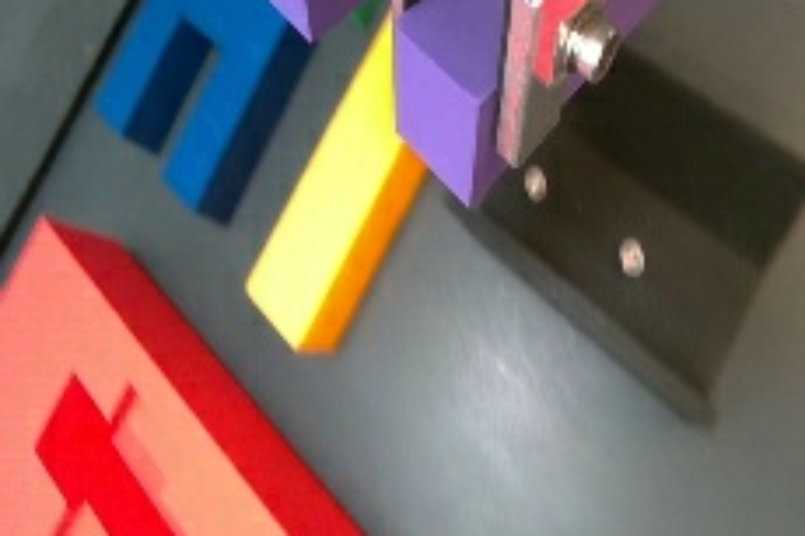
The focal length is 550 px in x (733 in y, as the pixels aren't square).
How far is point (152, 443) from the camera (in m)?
0.255
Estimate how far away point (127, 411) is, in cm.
26.8
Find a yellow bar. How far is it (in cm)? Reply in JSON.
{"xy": [341, 222], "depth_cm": 26.1}
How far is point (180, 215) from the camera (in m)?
0.336
